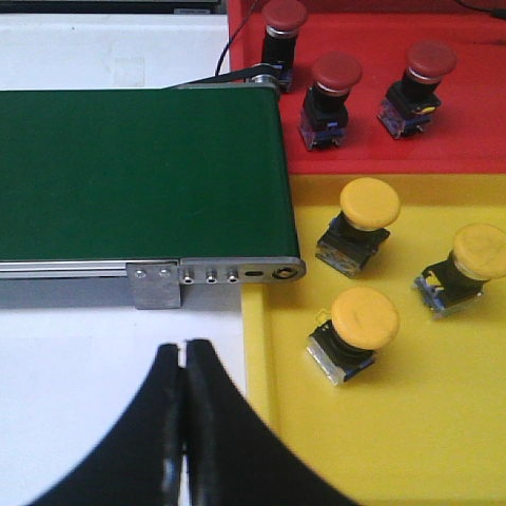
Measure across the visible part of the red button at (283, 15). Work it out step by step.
Real size ≈ 3.5 cm
Endpoints: (264, 15), (307, 15)
Size in pixels = 307 - 264 = 43 px
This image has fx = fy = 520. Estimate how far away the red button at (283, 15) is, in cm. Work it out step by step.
Distance from the camera = focal length × real size / size in pixels = 520 × 3.5 / 43 = 42.3 cm
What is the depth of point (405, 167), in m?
0.408
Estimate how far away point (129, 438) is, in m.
0.076
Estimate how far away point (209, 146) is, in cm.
37.2
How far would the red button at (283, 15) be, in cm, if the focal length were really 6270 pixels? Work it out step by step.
Distance from the camera = focal length × real size / size in pixels = 6270 × 3.5 / 43 = 510.3 cm
